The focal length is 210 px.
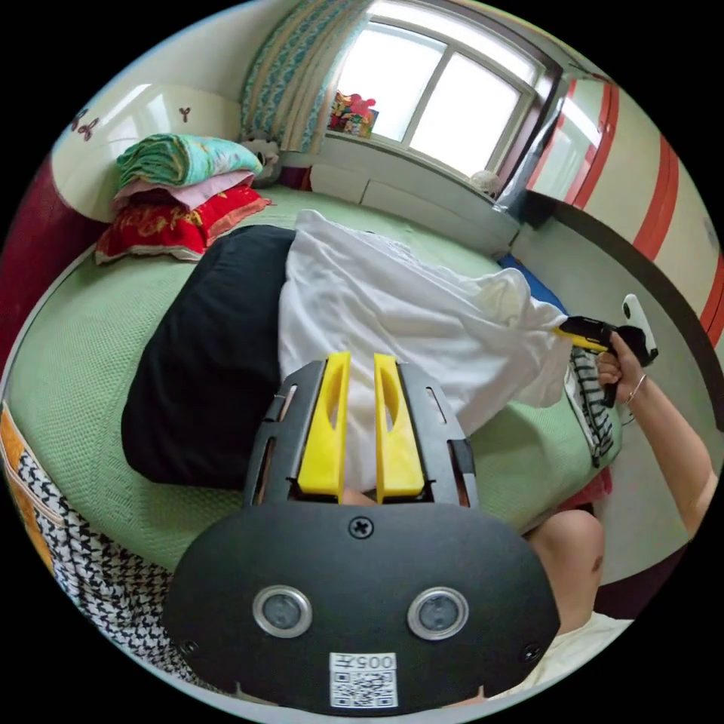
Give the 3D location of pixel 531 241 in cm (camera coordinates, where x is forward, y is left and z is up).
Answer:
(115.2, -126.4, 96.2)

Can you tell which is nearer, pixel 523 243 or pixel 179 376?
pixel 179 376

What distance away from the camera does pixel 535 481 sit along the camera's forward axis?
249mm

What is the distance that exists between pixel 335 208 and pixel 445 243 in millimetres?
640

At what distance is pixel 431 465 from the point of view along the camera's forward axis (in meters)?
0.068

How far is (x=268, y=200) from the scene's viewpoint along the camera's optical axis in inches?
26.47

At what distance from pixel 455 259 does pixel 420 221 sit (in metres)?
0.578

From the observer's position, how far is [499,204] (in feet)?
3.134

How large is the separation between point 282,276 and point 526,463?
433mm

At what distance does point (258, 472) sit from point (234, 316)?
0.470ft

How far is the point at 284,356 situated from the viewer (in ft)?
0.523

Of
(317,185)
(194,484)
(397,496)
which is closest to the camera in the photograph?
(397,496)

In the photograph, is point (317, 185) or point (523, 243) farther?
point (523, 243)

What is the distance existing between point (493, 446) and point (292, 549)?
318mm

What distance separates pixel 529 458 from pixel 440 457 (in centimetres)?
33.5

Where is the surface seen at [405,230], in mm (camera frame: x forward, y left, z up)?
(944, -202, 700)

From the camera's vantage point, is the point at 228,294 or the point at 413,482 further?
the point at 228,294

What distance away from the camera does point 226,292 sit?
0.540 ft

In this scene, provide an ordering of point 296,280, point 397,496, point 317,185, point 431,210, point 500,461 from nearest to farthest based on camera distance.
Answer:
point 397,496, point 296,280, point 500,461, point 317,185, point 431,210

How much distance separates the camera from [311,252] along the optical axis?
23.2 centimetres

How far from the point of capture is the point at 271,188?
2.820 ft

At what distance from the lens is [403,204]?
3.668 feet

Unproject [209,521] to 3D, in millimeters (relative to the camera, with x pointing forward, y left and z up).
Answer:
(129, 141, -138)
